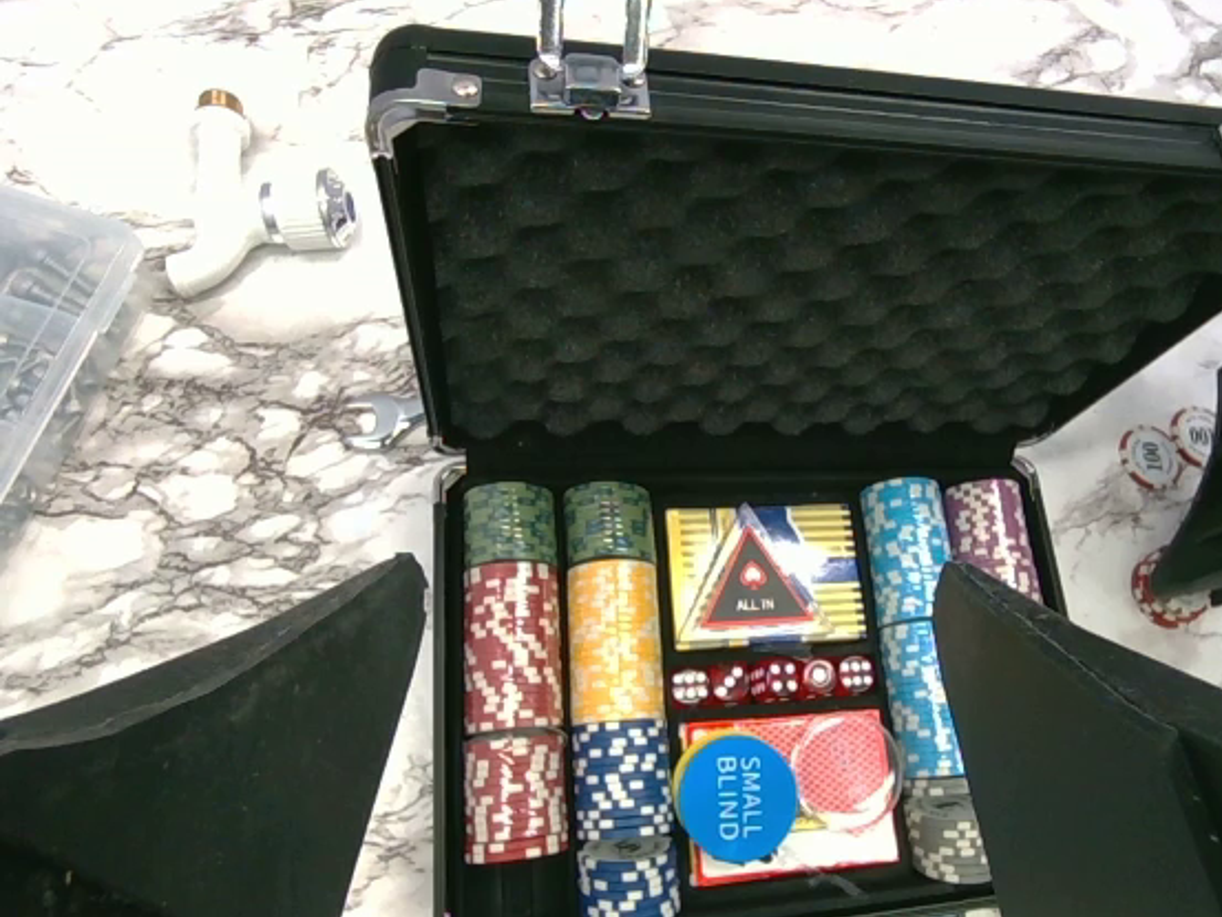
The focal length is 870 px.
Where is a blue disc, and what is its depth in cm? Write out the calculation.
Position in the image: (739, 803)
Edges: (738, 734), (738, 862)
Apparent size = 862 - 734 = 128 px
True size ≈ 5.0 cm
Distance from the camera = focal length × true size / apparent size = 870 × 5.0 / 128 = 34.0 cm
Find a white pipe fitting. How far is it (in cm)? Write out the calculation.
Position in the image: (244, 217)
Edges: (196, 192), (354, 224)
Apparent size = √((354 - 196)² + (224 - 192)²) = 161 px
True size ≈ 7.5 cm
Distance from the camera = focal length × true size / apparent size = 870 × 7.5 / 161 = 40.5 cm
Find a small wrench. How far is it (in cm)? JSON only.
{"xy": [394, 412], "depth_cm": 41.7}
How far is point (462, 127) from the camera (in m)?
0.214
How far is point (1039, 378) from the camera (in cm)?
39.0
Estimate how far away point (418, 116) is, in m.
0.199
